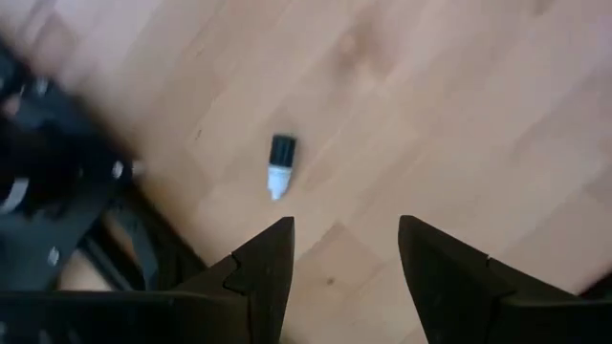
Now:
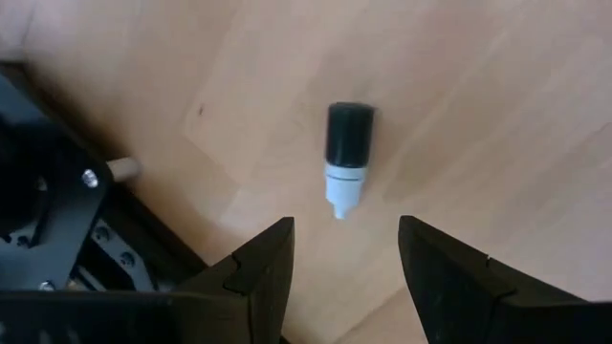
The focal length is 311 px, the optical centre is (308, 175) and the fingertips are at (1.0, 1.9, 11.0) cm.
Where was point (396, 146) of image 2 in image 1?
[308, 160]
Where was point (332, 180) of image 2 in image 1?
[272, 176]
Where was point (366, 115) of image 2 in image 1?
[293, 141]
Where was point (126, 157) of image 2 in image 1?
[138, 160]
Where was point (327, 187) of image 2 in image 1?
[269, 181]
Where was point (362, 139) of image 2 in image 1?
[290, 154]
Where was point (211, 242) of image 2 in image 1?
[191, 221]
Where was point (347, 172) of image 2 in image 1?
[280, 170]
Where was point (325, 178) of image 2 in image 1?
[268, 175]
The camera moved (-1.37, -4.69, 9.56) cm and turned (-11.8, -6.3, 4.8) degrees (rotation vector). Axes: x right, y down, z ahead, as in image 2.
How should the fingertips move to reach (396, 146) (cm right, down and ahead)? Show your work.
Match in image 1: (308, 160)
Lens distortion: small
Corrected for the turn = (308, 160) rotated by (11.8, 6.3, -4.8) degrees = (339, 93)
Shift in x = 339 - 396 = -57 px
Pixels from centre = 339 - 308 = 31 px
Depth = (focal length * move right - pixels from centre * move ahead) / shift = (311 * (-1.37) - 31 * 9.56) / (-57) = (-426.07 - 296.36) / (-57) = -722.43 / (-57) = 12.7 cm
Right of the camera = (x - centre x) * depth / focal length = (396 - 308) * 12.7 / 311 = 3.6 cm
Down from the camera = (y - centre y) * depth / focal length = (146 - 175) * 12.7 / 311 = -1.2 cm
Offset = (right, down, depth) - fingertips = (3.6, -1.2, 12.7) - (1.0, 1.9, 11.0) = (2.6, -3.1, 1.7) cm
Between the fingers? no
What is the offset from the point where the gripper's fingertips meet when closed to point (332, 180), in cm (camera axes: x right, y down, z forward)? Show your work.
Match in image 1: (272, 176)
Lens distortion: small
Corrected for the turn = (272, 176) rotated by (11.8, 6.3, -4.8) degrees = (304, 113)
Shift in y = 113 - 180 = -67 px
Pixels from centre = 113 - 175 = -62 px
Depth = (focal length * move down - pixels from centre * move ahead) / shift = (311 * (-4.69) - (-62) * 9.56) / (-67) = (-1458.59 - (-592.72)) / (-67) = -865.87 / (-67) = 12.9 cm
Right of the camera = (x - centre x) * depth / focal length = (332 - 308) * 12.9 / 311 = 1.0 cm
Down from the camera = (y - centre y) * depth / focal length = (180 - 175) * 12.9 / 311 = 0.2 cm
Offset = (right, down, depth) - fingertips = (1.0, 0.2, 12.9) - (1.0, 1.9, 11.0) = (0.0, -1.7, 1.9) cm
Between the fingers? no
